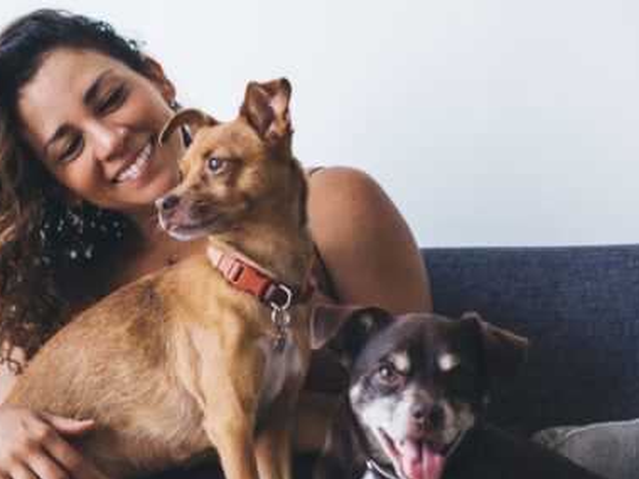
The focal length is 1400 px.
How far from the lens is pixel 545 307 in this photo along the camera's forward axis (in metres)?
2.34

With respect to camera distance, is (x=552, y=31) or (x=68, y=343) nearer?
(x=68, y=343)

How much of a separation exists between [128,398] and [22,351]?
1.23 feet

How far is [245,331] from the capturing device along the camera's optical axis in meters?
2.12

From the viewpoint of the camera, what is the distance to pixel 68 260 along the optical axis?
2626 mm

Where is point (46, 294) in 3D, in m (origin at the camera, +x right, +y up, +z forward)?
(-0.50, -0.10, 2.55)

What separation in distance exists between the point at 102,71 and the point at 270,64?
1.88 feet

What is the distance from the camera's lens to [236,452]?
2.06 metres

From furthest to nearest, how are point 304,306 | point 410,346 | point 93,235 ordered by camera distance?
point 93,235, point 304,306, point 410,346

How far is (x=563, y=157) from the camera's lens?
8.96ft

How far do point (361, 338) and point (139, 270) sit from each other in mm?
810

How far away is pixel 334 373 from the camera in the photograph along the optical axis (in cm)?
240

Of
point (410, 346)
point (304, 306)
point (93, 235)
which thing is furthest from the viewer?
point (93, 235)

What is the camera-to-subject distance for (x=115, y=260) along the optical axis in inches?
105

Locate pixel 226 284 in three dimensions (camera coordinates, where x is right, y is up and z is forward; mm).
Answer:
(-144, -69, 2173)

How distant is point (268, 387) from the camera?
2135mm

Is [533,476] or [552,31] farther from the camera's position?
[552,31]

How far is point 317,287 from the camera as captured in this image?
2.24 metres

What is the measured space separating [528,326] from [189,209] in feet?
2.04

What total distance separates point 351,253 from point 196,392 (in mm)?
334

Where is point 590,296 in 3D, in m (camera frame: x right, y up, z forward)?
(0.44, -0.09, 2.32)

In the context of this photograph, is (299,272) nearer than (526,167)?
Yes

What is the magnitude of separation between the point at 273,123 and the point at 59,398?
56cm
